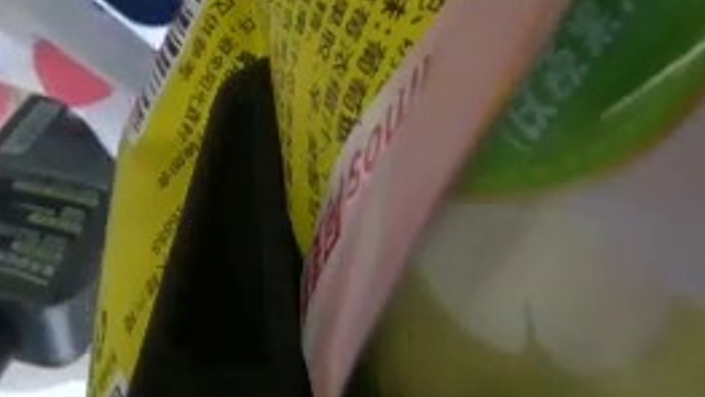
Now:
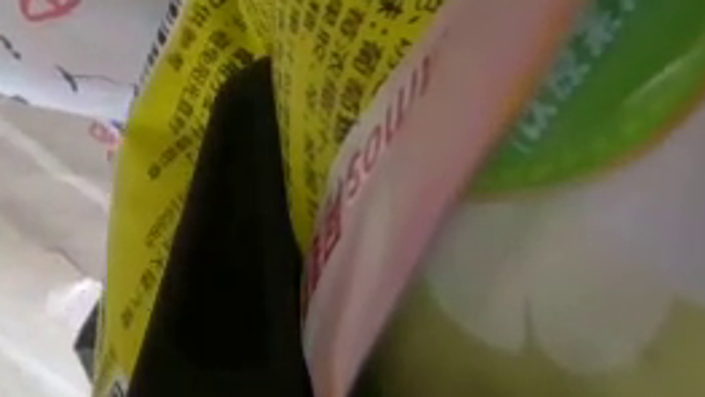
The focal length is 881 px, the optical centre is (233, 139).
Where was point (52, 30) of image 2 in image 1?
out of view
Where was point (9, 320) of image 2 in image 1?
out of view
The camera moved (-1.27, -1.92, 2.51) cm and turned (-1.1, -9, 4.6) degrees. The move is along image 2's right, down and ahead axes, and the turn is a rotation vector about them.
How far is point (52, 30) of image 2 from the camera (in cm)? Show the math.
In image 1: out of view, so can't triangulate
Depth ≈ 23.6 cm
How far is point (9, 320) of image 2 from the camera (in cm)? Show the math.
In image 1: out of view, so can't triangulate
Depth ≈ 39.9 cm
